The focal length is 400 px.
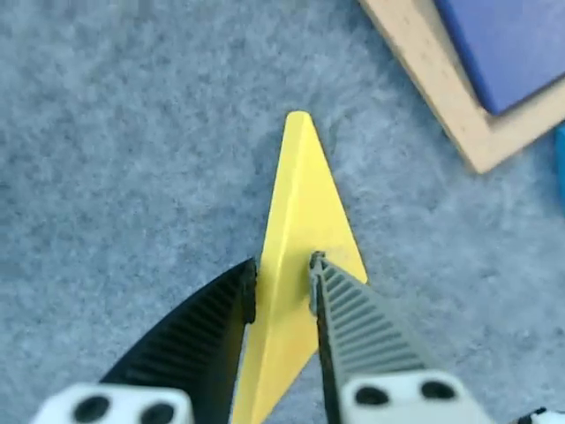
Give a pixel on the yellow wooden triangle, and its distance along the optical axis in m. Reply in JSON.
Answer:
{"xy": [300, 203], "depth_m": 0.123}

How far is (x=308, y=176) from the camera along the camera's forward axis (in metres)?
0.122

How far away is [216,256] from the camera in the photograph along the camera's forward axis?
0.472 feet

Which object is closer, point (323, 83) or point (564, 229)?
point (323, 83)

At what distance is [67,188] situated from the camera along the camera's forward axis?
13.0 cm

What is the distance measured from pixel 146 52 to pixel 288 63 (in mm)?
40

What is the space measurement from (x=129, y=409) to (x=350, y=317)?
5.3 cm

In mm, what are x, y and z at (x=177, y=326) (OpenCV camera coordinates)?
(-26, 27, 97)

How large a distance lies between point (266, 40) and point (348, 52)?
0.077 feet

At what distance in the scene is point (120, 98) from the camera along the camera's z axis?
0.384 ft

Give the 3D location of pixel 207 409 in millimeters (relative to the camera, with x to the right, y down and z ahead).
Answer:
(-16, 41, 83)

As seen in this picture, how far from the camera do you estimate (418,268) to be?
5.87 inches

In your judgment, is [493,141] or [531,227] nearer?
[493,141]

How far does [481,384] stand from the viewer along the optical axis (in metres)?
0.178

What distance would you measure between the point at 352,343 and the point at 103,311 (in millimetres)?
106

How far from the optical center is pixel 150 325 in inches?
6.22

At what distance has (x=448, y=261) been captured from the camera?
0.485ft

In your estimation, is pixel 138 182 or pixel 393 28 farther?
pixel 138 182
